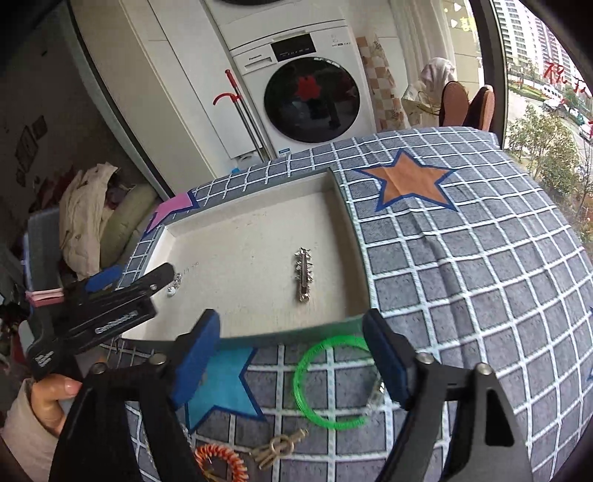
The surface at [395, 269] and the surface at [344, 248]: distance? No need to be exact.
approx. 2 in

The surface at [294, 435] vs the surface at [434, 115], which is nearer the lens?
the surface at [294, 435]

Locate a silver hair clip and estimate the distance from the camera (inches). Not visible? Then just say "missing".
[304, 276], 9 in

